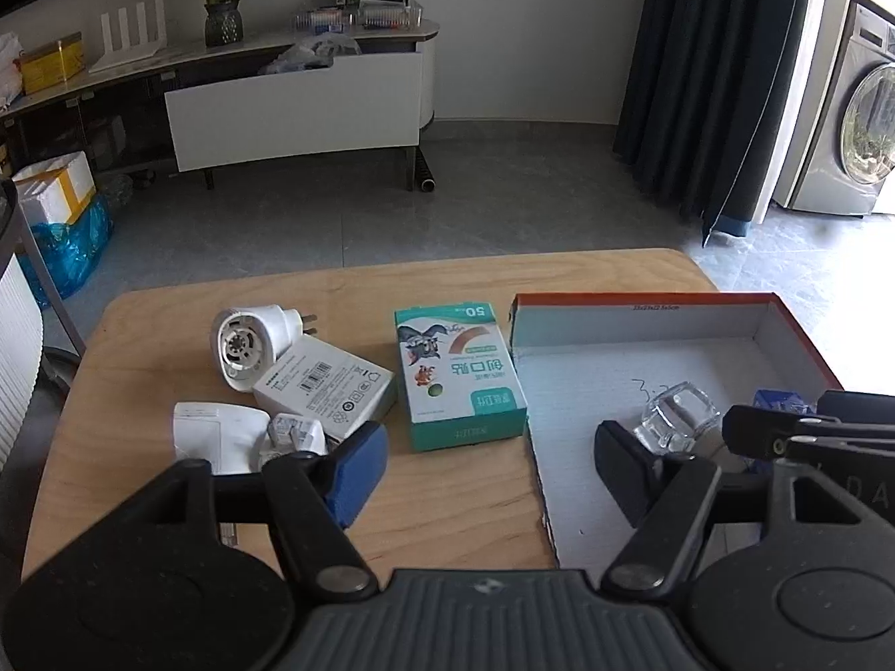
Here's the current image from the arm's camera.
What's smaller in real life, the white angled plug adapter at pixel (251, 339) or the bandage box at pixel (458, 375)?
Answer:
the white angled plug adapter
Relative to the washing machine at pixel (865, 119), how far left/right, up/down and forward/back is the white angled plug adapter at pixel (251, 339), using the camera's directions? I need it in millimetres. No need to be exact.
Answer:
1535 mm left, then 753 mm down, then 1039 mm back
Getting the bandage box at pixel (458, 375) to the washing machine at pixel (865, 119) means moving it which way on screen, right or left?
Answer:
right
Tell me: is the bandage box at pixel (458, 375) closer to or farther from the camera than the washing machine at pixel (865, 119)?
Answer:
closer
